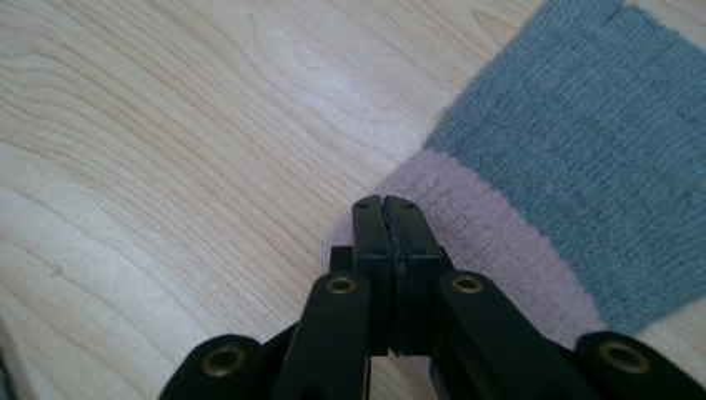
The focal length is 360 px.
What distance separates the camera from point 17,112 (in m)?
0.145

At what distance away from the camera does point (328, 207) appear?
13.0 cm

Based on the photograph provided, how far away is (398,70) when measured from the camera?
0.474 feet

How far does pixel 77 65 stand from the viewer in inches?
5.92

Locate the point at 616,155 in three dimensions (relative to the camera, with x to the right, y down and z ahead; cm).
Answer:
(9.0, -1.5, 12.2)

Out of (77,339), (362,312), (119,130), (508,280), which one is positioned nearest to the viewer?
(362,312)

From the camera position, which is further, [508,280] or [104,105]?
[104,105]

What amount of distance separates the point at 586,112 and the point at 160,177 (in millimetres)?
157

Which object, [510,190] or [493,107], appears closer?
[510,190]

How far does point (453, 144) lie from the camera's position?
0.378 feet

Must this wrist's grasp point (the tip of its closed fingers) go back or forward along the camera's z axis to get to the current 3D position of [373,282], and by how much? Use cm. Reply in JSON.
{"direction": "back", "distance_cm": 3.5}

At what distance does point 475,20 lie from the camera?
149 millimetres

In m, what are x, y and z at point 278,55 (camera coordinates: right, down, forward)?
(-0.030, -0.059, 0.148)

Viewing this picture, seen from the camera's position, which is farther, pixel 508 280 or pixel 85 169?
pixel 85 169

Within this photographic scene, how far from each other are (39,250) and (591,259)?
18.0 centimetres

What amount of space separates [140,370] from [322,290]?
0.090 m

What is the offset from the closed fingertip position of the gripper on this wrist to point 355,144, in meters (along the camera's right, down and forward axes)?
(-0.008, -0.027, 0.024)

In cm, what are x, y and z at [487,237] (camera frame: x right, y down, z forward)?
(3.8, 1.1, 10.2)

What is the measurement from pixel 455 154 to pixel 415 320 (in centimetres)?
5.7

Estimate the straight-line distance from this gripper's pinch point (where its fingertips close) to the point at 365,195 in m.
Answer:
0.021

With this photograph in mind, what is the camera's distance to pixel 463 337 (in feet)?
0.191

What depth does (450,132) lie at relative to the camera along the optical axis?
0.127m

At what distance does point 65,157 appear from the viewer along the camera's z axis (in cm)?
13.9

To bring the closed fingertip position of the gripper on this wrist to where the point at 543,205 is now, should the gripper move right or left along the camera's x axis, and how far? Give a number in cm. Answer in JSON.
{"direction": "right", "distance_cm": 4.5}

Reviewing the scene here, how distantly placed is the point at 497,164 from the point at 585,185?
0.038m

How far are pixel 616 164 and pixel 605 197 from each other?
0.49 inches

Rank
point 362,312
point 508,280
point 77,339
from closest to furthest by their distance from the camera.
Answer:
point 362,312 → point 508,280 → point 77,339
